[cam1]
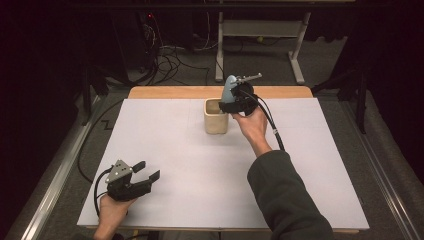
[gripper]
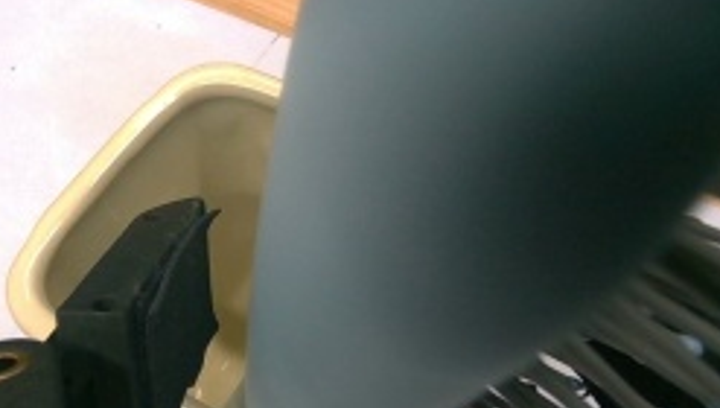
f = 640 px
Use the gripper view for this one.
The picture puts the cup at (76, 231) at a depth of 14cm.
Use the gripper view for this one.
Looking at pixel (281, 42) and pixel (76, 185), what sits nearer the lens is pixel (76, 185).
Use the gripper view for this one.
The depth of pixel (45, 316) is 12cm.
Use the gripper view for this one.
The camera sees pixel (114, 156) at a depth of 14cm.
